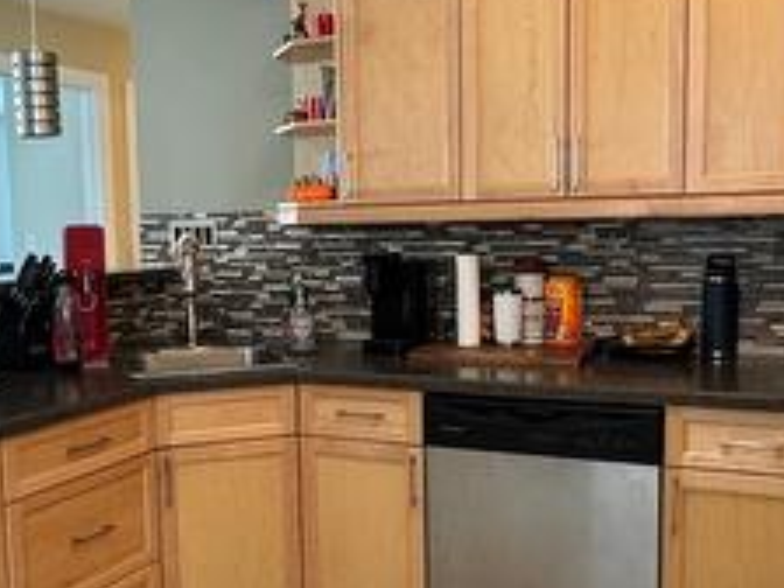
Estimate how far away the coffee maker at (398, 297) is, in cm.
284.8
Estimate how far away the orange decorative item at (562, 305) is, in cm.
275.4
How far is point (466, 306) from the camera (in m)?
2.832
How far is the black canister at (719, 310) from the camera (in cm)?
251.6
